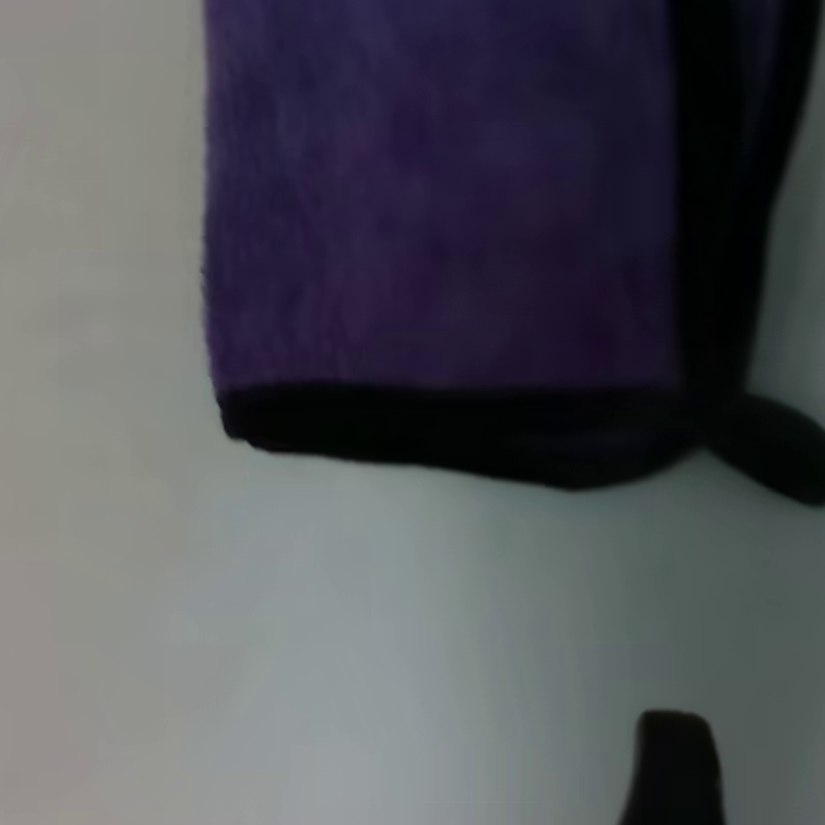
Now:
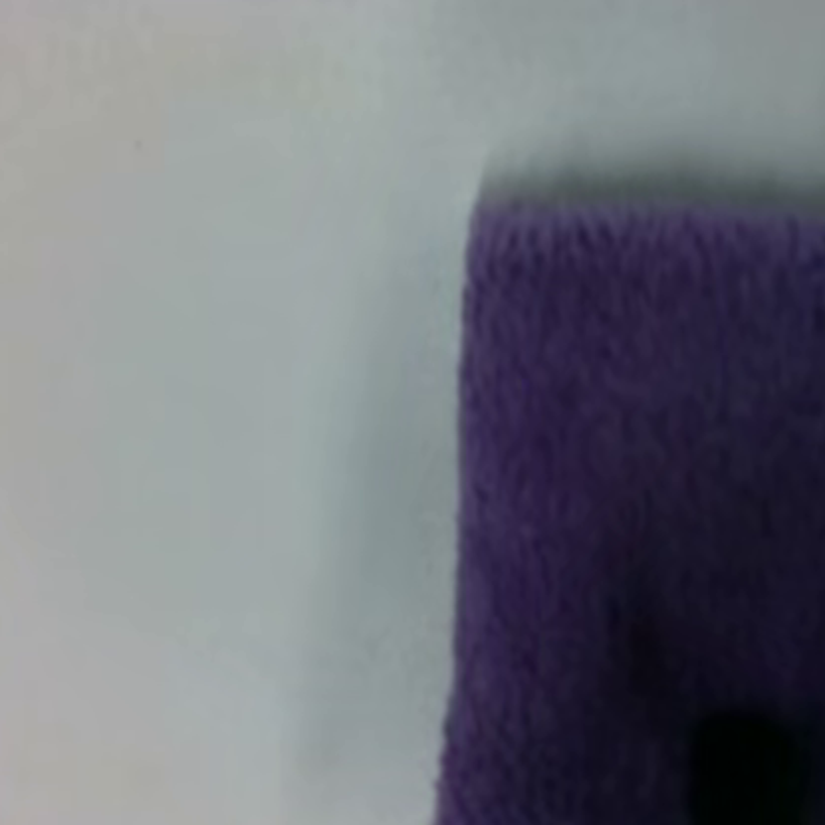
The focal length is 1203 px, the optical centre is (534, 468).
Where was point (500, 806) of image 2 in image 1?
[265, 226]
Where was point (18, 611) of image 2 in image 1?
[4, 149]
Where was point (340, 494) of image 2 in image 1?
[168, 70]
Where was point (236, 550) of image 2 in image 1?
[117, 105]
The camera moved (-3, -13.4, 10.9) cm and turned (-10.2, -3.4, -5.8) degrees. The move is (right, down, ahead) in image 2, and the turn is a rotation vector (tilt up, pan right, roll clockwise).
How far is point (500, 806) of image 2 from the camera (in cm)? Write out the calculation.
In image 1: (265, 226)
Lens distortion: small
Without the rotation = (265, 226) rotated by (10.2, 3.4, 5.8) degrees = (364, -27)
Shift in y = -27 - 806 = -833 px
Pixels from centre = -27 - 468 = -495 px
Depth = (focal length · move down - pixels from centre · move ahead) / shift = (1203 · (-13.4) - (-495) · 10.9) / (-833) = (-16120.2 - (-5395.5)) / (-833) = -10724.7 / (-833) = 12.9 cm
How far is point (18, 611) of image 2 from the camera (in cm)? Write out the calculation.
In image 1: (4, 149)
Lens distortion: small
Without the rotation = (4, 149) rotated by (10.2, 3.4, 5.8) degrees = (101, -135)
Shift in y = -135 - 611 = -746 px
Pixels from centre = -135 - 468 = -603 px
Depth = (focal length · move down - pixels from centre · move ahead) / shift = (1203 · (-13.4) - (-603) · 10.9) / (-746) = (-16120.2 - (-6572.7)) / (-746) = -9547.5 / (-746) = 12.8 cm
